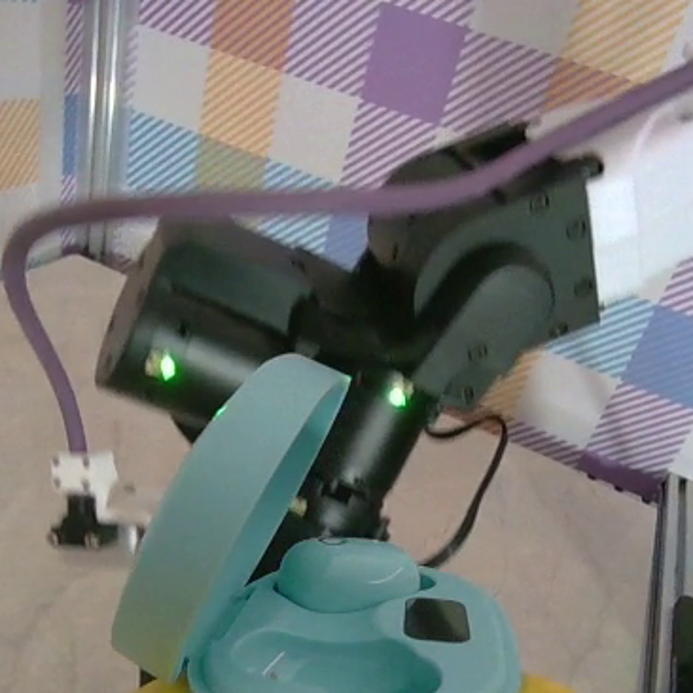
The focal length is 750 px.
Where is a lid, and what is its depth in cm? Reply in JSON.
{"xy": [222, 508], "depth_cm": 8.0}
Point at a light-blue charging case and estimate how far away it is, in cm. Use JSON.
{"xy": [356, 676], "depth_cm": 8.6}
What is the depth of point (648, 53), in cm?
64.2
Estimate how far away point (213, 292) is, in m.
0.244
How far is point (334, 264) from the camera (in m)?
0.286
